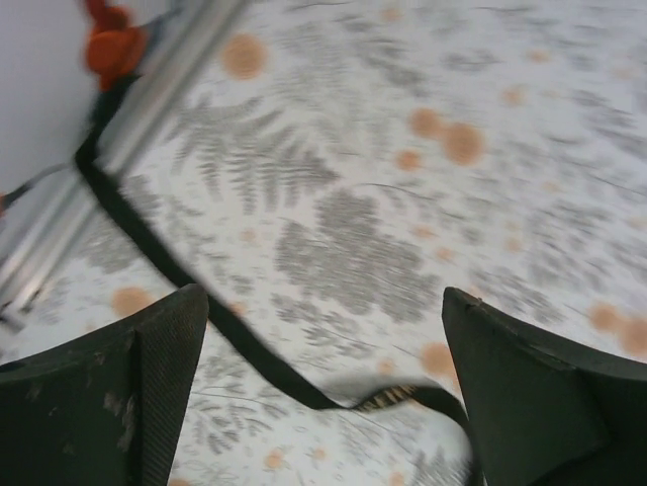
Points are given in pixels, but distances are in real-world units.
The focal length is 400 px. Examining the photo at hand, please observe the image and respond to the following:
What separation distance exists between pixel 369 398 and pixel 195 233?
0.219 metres

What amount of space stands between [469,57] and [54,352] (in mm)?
404

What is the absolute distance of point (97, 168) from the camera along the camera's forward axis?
36.1 cm

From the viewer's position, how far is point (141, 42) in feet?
1.212

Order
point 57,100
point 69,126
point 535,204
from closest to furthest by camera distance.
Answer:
point 57,100
point 69,126
point 535,204

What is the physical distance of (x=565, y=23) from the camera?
381 millimetres

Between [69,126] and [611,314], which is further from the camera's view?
[611,314]

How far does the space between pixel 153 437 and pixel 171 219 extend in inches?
10.69

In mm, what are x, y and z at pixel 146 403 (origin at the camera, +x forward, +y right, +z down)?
(99, -44, 40)

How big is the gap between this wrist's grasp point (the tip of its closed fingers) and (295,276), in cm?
21.2

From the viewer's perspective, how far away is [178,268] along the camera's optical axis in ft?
1.149

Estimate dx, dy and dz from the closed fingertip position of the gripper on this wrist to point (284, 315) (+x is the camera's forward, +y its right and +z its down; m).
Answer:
(0.210, -0.033, 0.046)

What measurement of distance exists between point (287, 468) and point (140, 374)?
31.7cm

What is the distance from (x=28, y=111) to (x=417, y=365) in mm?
388

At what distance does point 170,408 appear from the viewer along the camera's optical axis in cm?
11.4

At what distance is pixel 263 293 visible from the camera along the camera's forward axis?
0.357 m

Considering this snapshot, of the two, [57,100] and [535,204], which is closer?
[57,100]

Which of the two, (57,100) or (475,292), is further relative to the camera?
(475,292)

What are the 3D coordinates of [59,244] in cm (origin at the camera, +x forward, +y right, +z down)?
(35.9, -23.8, 0.1)

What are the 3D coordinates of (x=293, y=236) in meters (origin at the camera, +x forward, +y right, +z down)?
(0.359, -0.023, -0.007)

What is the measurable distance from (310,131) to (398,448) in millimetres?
305

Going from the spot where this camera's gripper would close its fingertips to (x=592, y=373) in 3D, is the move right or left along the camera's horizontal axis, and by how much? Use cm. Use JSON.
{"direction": "right", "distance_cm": 4.6}

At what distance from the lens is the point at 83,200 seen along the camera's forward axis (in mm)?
357

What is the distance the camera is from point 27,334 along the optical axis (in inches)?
13.38

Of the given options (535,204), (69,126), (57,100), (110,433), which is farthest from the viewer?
(535,204)

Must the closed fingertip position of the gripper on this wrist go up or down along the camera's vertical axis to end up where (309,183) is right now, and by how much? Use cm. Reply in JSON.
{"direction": "up", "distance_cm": 7.3}

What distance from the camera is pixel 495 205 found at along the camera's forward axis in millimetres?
376
